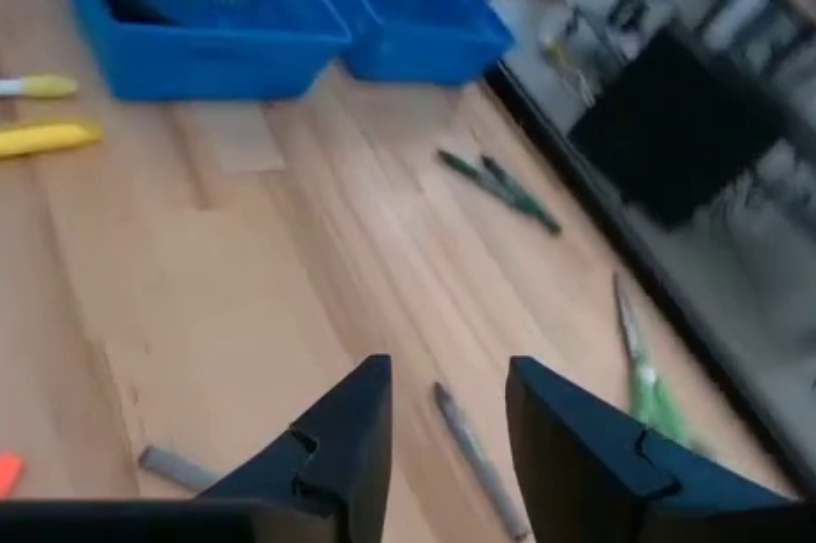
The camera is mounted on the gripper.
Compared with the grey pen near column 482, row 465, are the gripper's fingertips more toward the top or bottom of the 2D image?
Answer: Top.
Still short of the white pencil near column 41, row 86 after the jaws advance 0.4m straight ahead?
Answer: No.
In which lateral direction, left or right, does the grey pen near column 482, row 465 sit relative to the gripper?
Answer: Right.
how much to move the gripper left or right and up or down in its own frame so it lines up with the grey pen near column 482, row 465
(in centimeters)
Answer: 3.1cm right, 13.4cm down.
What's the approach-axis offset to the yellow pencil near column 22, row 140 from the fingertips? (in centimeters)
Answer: 18.5cm.
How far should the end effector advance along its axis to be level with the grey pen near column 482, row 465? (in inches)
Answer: 5.7in.
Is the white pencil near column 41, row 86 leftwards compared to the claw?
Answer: Yes.
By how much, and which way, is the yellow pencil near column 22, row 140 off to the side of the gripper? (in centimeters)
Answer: 19.2cm left.
